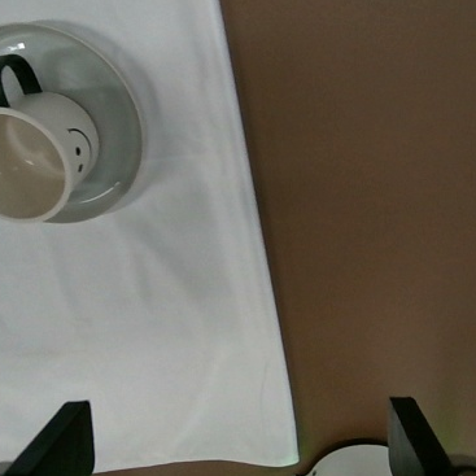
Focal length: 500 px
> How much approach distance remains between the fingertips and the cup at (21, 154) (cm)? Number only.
31.7
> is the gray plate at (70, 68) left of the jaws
yes
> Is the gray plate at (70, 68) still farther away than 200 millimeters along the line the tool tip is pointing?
yes
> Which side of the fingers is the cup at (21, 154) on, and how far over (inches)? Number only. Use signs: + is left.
8.8
